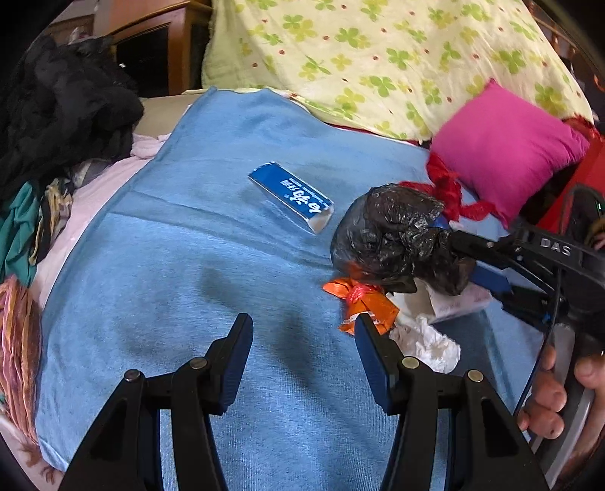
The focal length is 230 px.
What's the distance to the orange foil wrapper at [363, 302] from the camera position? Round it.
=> The camera is 19 cm from the orange foil wrapper at [363, 302].
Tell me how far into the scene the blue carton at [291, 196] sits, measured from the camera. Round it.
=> 23 cm.
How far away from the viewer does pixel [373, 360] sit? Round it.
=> About 8 cm from the camera.
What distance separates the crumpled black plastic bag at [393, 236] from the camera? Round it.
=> The crumpled black plastic bag at [393, 236] sits about 16 cm away.
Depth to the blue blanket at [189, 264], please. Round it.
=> That's 21 cm.
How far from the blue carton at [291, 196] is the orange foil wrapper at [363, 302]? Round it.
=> roughly 12 cm
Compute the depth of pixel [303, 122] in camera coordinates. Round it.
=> Its depth is about 49 cm.
